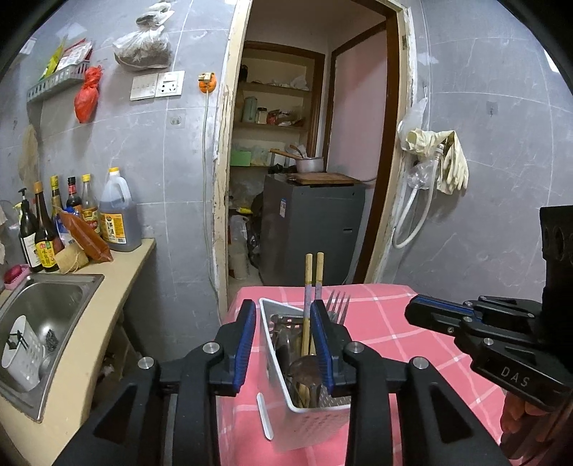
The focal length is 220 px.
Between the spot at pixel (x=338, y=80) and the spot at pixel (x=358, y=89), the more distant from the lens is the spot at pixel (x=338, y=80).
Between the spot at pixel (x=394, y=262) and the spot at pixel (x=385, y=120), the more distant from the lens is the spot at pixel (x=394, y=262).
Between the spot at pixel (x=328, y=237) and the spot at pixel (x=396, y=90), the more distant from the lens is the spot at pixel (x=328, y=237).
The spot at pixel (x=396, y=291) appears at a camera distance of 49.1 centimetres.
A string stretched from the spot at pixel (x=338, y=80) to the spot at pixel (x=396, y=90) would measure 101.5 centimetres.
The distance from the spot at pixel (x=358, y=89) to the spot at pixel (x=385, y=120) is 65.9 centimetres.
